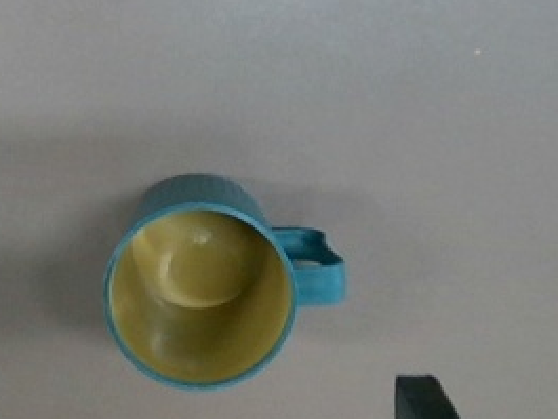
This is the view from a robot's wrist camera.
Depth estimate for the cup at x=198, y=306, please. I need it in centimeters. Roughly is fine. Seen from the camera, the cup at x=198, y=306 lies at a depth of 42 cm.
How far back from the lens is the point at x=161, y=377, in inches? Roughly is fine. The depth of the point at x=161, y=377 is 14 in.
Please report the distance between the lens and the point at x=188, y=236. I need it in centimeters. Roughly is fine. The point at x=188, y=236 sits 42 cm from the camera.
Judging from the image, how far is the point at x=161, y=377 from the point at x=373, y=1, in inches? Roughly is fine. distance from the point at x=161, y=377 to the point at x=373, y=1 is roughly 8 in
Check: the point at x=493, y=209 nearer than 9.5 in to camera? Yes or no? no
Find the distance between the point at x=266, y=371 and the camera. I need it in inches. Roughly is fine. From where the picture was taken, the point at x=266, y=371 is about 18 in away.
